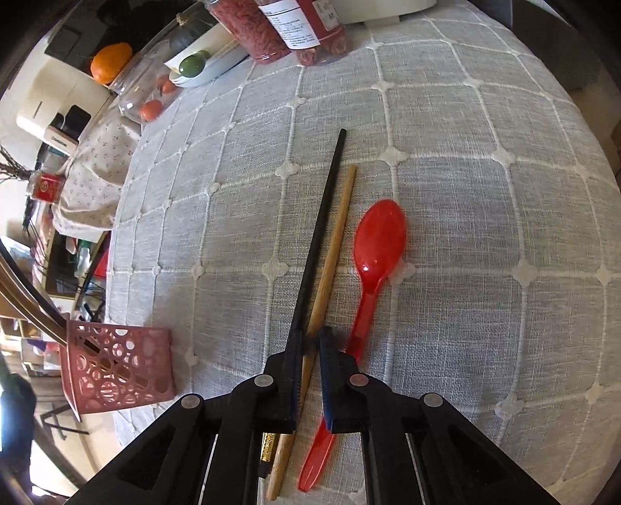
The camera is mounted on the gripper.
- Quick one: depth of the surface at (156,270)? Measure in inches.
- 7.9 inches
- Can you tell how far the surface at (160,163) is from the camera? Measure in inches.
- 9.3 inches
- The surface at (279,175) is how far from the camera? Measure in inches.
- 6.1 inches
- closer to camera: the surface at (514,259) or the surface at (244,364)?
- the surface at (514,259)
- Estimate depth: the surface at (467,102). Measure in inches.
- 4.1 inches
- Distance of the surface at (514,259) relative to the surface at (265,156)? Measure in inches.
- 7.0 inches
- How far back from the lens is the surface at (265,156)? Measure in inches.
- 6.4 inches
